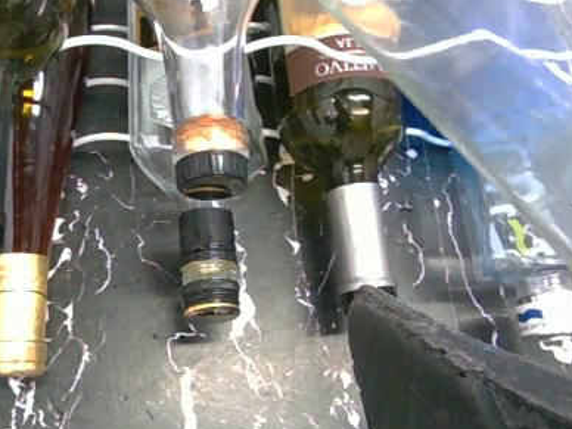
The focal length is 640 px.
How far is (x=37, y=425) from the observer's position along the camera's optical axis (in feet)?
1.083

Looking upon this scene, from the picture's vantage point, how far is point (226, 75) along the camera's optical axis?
0.861 ft

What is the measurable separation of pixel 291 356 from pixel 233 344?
3.4cm

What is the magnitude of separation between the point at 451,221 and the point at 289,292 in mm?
115

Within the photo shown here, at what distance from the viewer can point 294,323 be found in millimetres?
381

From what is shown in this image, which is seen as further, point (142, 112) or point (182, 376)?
point (182, 376)

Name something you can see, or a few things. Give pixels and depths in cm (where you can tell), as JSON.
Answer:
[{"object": "black-capped bottle", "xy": [211, 264], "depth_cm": 31.9}, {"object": "held clear bottle", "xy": [555, 109]}, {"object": "gold-capped bottle", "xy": [21, 301], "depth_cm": 30.7}, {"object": "silver-capped bottle", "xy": [356, 227], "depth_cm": 35.2}]

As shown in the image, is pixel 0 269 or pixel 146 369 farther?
pixel 146 369

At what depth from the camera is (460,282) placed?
0.411m

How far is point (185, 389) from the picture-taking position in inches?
13.94

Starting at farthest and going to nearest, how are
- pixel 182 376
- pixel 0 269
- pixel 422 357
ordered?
pixel 182 376, pixel 0 269, pixel 422 357

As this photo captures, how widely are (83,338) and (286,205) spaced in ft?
0.486

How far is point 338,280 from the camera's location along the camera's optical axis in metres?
0.350

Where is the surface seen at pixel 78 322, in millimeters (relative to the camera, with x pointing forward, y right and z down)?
(354, -119, 62)

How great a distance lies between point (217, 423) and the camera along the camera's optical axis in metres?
0.352

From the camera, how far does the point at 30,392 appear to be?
0.335 m

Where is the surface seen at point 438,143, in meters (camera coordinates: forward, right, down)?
(0.435, 0.095, -0.045)

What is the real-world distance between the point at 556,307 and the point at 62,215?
0.909 ft
